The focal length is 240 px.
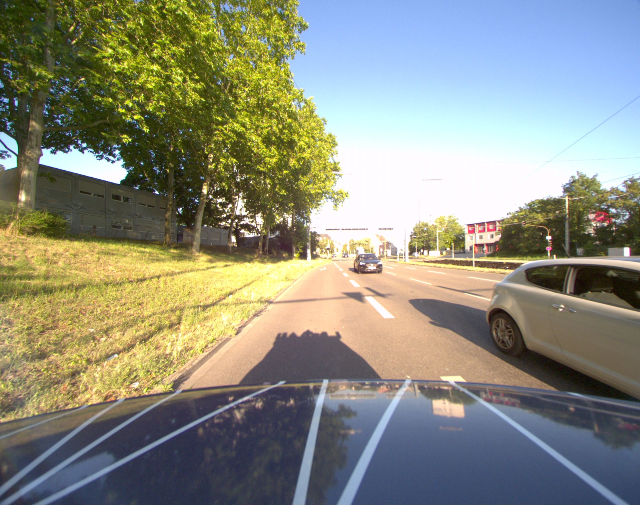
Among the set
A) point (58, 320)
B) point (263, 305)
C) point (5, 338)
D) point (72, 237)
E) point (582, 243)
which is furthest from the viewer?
point (582, 243)

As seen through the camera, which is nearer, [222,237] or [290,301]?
[290,301]

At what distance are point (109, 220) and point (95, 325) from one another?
25688 millimetres

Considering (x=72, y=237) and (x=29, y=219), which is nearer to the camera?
(x=29, y=219)

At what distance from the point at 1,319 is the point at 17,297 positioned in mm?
1199

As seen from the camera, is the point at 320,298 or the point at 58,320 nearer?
the point at 58,320

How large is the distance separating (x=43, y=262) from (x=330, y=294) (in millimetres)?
9682

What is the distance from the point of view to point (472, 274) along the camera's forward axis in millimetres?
17668

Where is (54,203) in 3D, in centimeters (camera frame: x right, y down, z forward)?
(-2196, -402, 2089)

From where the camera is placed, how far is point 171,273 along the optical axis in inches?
435

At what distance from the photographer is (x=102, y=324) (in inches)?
203

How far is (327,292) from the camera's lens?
35.3 ft

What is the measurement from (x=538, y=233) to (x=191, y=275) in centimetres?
5884

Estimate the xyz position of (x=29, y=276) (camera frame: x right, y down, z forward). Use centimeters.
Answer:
(-770, 66, 667)

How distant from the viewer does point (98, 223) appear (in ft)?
77.9

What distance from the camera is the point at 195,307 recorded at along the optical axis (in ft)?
24.6

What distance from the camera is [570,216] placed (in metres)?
44.3

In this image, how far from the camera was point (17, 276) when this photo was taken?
21.3ft

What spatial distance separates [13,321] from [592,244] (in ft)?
194

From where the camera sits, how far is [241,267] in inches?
784

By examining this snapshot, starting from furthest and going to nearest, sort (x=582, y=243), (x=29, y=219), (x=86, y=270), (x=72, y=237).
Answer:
(x=582, y=243) > (x=72, y=237) > (x=29, y=219) > (x=86, y=270)

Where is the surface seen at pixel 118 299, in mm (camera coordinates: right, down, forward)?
(-5418, 1263, 6684)

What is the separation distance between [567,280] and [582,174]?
57.2 meters
